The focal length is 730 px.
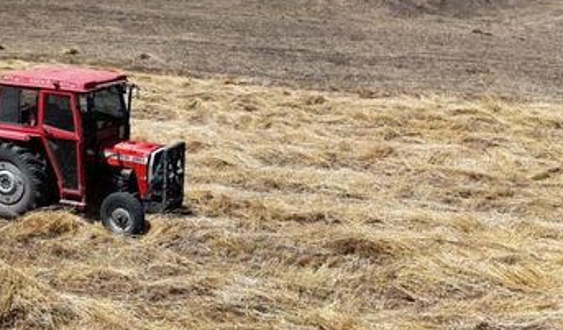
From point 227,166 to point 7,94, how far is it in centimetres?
402

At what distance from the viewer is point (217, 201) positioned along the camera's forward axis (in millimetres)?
10001

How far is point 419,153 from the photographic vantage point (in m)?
13.2

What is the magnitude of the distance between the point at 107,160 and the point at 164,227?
1115 millimetres

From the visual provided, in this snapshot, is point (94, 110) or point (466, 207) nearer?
point (94, 110)

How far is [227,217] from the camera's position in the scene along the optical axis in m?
9.58

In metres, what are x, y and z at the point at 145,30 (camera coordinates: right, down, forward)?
(-6.02, -5.95, 31.79)

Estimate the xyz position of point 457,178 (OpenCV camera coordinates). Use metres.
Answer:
(2.79, 0.20, 12.03)

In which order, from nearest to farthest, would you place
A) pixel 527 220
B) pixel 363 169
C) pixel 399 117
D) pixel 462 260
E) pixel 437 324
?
pixel 437 324, pixel 462 260, pixel 527 220, pixel 363 169, pixel 399 117

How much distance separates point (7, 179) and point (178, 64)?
14.4m

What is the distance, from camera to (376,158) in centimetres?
1293

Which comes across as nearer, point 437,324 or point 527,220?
point 437,324

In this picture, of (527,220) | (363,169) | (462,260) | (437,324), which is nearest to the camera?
(437,324)

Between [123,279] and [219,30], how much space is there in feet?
86.6

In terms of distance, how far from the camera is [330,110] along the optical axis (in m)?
16.7

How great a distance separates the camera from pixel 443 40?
32924 millimetres

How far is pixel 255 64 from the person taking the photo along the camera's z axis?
23.8m

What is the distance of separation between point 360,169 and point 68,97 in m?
5.35

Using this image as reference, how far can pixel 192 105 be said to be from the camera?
16.3m

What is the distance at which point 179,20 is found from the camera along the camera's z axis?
3566 cm

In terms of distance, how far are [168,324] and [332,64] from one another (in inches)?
743

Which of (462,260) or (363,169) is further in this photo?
(363,169)

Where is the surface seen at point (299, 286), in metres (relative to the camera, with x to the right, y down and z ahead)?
(0.18, 1.25, 7.66)
